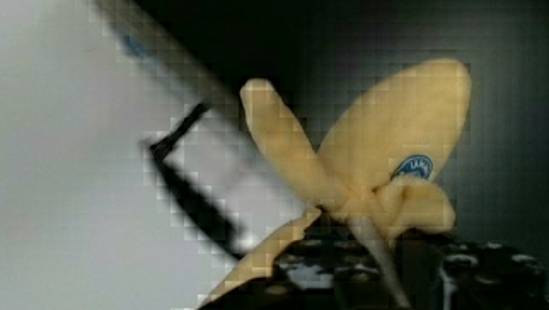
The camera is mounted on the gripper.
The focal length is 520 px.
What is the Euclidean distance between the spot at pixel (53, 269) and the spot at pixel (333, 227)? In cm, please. about 33.4 cm
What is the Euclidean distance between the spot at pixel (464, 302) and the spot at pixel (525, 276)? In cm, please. about 1.7 cm
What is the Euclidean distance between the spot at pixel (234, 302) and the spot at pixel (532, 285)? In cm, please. about 6.3 cm
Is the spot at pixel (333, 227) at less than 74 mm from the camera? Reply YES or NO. NO
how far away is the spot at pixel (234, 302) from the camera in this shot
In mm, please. about 104 mm
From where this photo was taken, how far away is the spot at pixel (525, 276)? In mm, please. about 115 mm
